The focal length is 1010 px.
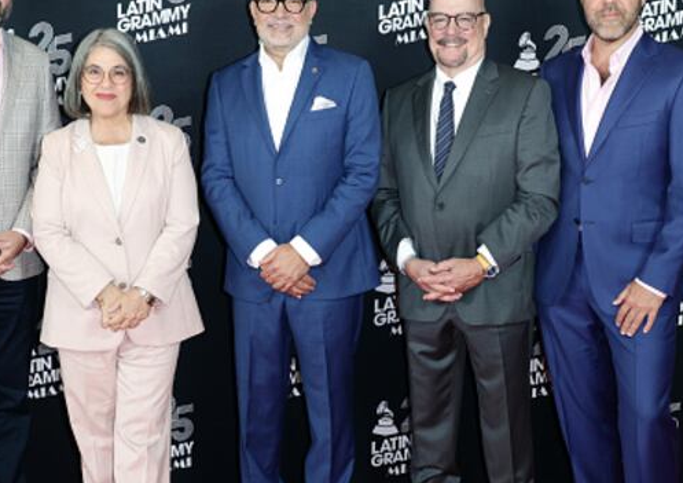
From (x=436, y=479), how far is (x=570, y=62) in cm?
152

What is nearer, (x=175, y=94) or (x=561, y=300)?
(x=561, y=300)

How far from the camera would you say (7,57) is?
342 centimetres

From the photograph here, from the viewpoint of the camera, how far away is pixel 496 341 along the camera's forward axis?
11.2 feet

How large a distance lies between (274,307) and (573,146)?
1.13 metres

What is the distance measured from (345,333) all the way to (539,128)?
3.12ft

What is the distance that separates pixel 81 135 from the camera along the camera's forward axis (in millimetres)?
3230

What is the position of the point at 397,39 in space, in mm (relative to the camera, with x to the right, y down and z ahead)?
(220, -793, 3997)

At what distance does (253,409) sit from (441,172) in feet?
3.48

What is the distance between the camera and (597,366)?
3410 mm

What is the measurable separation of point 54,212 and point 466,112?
4.54 feet

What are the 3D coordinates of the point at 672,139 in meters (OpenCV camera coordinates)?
(1.00, -0.31, 3.12)

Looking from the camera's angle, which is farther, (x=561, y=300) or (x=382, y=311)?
(x=382, y=311)

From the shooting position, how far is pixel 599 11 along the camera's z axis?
10.6 feet

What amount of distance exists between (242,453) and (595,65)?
71.3 inches

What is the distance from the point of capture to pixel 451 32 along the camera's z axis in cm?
333

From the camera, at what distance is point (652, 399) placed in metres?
3.20

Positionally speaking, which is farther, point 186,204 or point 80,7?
point 80,7

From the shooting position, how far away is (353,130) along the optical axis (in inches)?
135

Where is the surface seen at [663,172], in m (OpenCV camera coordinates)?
(1.00, -0.21, 3.19)

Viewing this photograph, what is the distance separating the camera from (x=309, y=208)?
342cm
